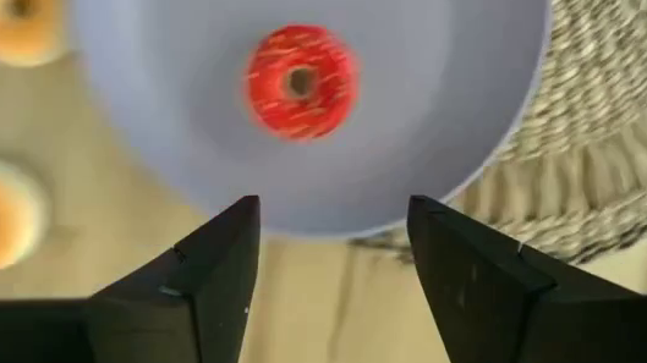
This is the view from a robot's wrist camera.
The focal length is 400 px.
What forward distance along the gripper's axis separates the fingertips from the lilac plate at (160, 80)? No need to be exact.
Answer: It's 8 cm.
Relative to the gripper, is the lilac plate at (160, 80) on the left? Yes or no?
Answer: Yes.
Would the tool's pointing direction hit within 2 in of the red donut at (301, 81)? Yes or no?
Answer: Yes.
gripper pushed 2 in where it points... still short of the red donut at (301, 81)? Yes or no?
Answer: Yes.
